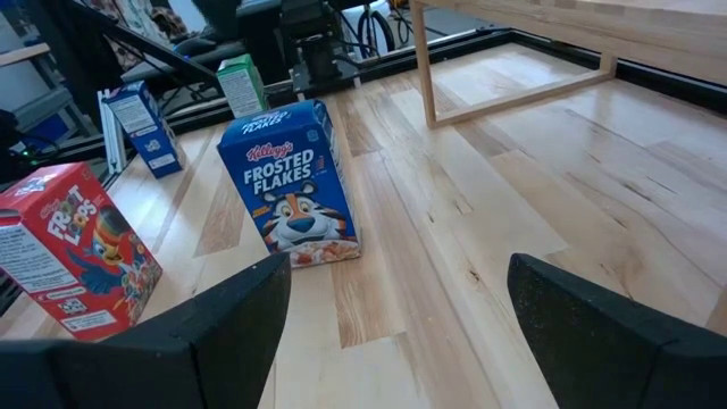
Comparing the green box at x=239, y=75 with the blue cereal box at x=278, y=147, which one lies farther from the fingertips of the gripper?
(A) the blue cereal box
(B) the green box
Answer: B
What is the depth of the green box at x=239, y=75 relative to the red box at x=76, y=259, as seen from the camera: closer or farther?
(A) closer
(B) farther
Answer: B
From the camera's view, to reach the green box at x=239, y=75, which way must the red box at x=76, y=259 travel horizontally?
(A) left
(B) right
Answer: B
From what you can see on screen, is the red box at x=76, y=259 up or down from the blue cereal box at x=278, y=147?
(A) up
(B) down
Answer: B
